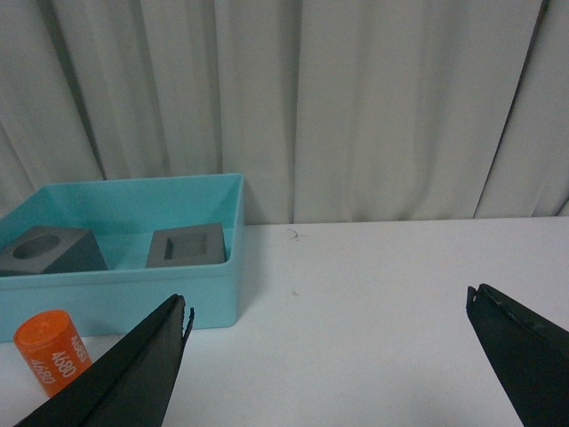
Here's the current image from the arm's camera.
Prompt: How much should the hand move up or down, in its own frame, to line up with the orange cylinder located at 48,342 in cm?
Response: Down 18.4 cm.

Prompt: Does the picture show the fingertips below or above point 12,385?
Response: Above.

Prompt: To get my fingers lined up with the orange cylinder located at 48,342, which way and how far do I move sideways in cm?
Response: Left 22.1 cm.

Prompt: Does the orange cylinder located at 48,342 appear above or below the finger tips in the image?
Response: Below.

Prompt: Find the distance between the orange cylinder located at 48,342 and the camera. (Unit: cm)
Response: About 31.4 cm.

